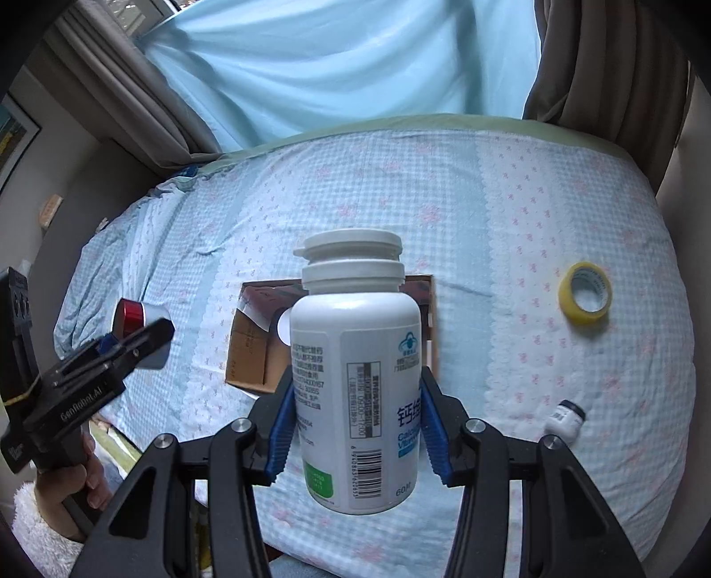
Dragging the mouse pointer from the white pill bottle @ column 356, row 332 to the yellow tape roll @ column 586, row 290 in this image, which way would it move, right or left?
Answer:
right
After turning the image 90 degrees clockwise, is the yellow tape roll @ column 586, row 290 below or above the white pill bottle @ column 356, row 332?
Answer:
below
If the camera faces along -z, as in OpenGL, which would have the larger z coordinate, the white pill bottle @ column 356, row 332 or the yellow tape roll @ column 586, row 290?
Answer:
the white pill bottle
